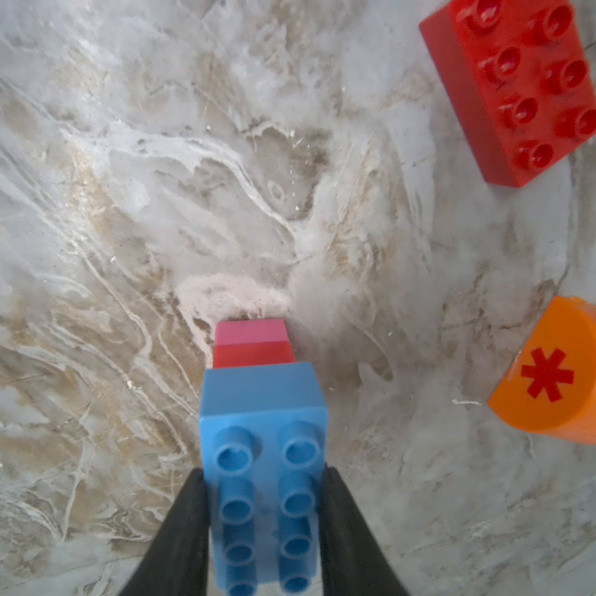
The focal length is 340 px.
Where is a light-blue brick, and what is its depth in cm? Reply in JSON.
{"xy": [264, 414], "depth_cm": 8.3}
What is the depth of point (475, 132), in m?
0.125
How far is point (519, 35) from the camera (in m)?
0.106
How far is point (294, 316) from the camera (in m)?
0.159
